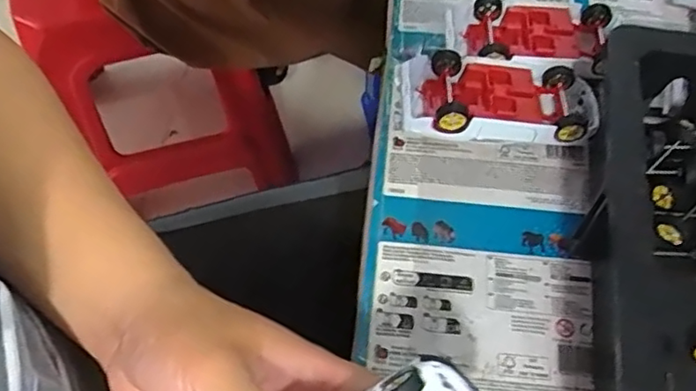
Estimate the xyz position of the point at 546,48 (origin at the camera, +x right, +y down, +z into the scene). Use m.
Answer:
(0.133, -0.098, 0.405)

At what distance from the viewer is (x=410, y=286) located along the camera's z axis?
14.10 inches

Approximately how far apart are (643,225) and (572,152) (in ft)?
0.209

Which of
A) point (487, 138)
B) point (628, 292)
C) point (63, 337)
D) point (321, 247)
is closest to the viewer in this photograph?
point (63, 337)

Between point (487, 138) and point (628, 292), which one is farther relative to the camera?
point (487, 138)

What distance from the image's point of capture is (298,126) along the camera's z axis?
138.8 cm

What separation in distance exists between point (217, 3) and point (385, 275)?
52.6cm

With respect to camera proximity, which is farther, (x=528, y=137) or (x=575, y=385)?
(x=528, y=137)

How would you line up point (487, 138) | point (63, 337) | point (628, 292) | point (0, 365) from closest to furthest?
point (0, 365) < point (63, 337) < point (628, 292) < point (487, 138)

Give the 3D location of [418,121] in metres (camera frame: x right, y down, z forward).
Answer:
(0.044, -0.045, 0.377)

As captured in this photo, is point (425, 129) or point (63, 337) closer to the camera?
point (63, 337)

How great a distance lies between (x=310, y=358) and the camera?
0.282m

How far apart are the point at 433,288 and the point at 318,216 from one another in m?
0.170

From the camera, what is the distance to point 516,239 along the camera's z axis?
0.374 m

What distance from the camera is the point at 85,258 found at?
0.991ft

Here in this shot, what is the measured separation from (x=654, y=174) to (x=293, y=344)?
244 millimetres

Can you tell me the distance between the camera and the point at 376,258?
0.370 meters

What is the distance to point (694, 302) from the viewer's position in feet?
1.131

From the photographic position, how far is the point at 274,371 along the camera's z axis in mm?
273

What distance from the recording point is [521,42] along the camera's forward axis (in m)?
0.412

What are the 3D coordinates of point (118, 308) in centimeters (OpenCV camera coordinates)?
(-10.8, 5.3, 29.0)

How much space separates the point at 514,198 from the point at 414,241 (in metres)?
0.072

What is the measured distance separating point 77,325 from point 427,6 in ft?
1.064
